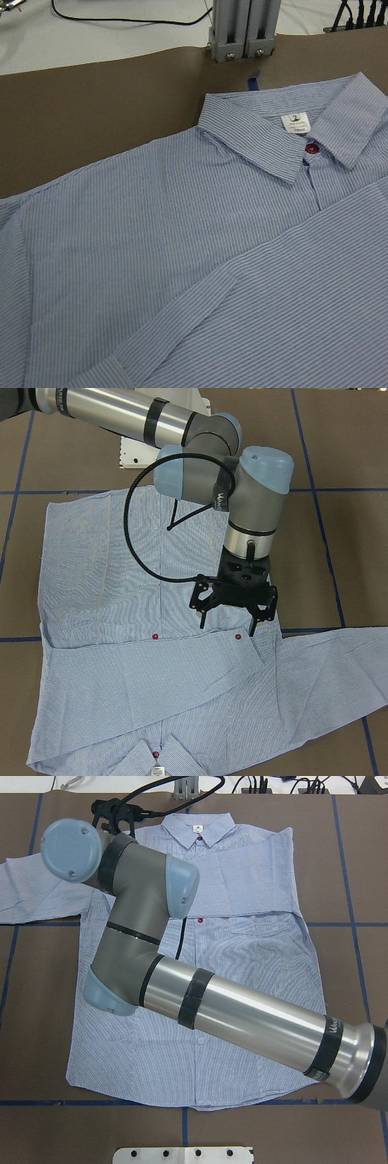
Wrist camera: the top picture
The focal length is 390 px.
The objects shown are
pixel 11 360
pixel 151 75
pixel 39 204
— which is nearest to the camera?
pixel 11 360

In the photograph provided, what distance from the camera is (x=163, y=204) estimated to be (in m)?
0.345

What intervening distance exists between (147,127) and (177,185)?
73 millimetres

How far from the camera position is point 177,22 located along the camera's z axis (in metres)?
0.627

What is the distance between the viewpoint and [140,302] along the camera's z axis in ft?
0.998

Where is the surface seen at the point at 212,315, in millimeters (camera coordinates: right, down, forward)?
(14, 92, 297)

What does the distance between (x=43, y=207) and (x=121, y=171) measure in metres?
0.073

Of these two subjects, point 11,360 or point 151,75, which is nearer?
point 11,360

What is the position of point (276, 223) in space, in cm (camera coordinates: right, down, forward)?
(7.0, 2.5, 33.5)

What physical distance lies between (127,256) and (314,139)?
204 mm

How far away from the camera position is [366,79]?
40.2cm

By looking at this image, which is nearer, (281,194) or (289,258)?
(289,258)

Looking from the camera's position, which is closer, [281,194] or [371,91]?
[281,194]

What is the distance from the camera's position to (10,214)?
1.123 ft

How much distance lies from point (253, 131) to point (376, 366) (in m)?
0.222

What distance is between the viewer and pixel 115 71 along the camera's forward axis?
42.6 cm

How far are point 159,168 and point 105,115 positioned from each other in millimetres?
88

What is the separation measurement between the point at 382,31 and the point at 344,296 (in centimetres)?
32.4

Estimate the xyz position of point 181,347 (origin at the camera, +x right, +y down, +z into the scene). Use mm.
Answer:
(-9, 111, 286)

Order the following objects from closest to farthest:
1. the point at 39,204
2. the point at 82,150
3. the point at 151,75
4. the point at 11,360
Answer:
the point at 11,360 < the point at 39,204 < the point at 82,150 < the point at 151,75

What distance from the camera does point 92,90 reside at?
414mm

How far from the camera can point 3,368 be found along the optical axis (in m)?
0.283

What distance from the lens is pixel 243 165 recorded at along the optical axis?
1.197 feet
